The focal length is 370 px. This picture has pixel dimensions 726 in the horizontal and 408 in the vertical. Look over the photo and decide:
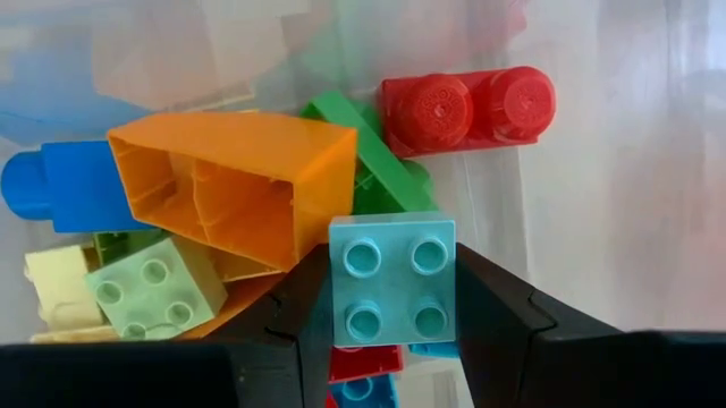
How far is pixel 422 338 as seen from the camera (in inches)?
3.49

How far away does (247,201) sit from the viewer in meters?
0.111

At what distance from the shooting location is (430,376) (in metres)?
0.191

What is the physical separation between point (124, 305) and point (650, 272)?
9.57 inches

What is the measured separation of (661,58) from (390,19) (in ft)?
0.441

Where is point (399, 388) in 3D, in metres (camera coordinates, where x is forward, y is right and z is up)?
(0.190, 0.020, -0.096)

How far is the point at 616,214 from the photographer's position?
189 mm

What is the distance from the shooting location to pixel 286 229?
0.344 ft

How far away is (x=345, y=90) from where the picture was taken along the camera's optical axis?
16.5 centimetres

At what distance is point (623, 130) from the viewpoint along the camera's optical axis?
0.182m

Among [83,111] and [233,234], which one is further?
[83,111]

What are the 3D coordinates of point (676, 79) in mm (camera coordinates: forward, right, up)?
(180, 155, 60)

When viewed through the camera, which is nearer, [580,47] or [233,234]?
[233,234]

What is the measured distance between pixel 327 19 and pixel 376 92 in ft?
0.121

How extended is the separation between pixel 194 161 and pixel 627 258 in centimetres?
21.2

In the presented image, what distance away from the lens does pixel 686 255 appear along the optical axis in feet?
0.645

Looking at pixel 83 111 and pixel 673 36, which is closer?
pixel 83 111
